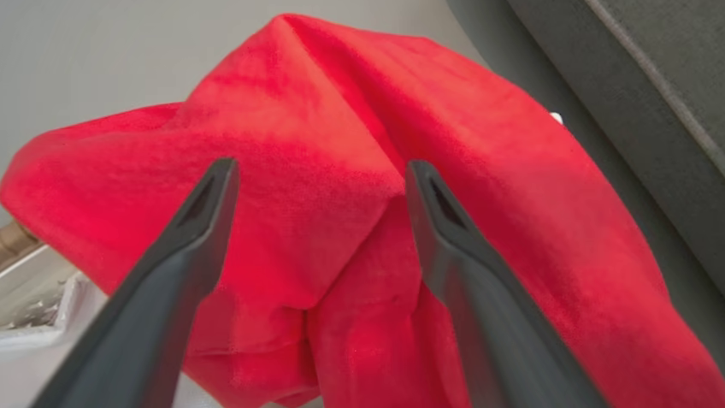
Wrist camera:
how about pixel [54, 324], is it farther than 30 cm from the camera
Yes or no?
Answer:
No.
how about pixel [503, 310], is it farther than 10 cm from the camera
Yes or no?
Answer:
No.
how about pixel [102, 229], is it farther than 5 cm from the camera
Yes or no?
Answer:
Yes.
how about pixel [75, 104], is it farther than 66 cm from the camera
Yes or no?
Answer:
No.
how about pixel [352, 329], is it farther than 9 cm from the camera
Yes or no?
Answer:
Yes.
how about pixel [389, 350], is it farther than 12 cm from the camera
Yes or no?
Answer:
Yes.
